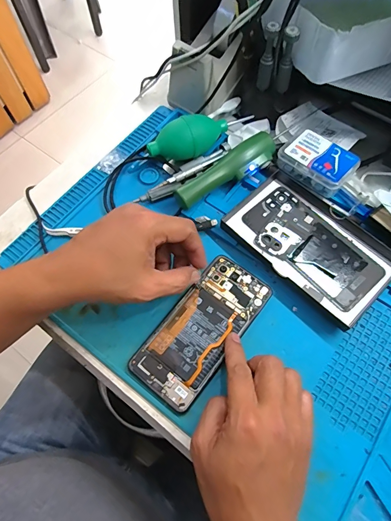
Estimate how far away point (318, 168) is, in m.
0.396
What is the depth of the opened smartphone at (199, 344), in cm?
35.3
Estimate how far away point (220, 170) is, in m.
0.399
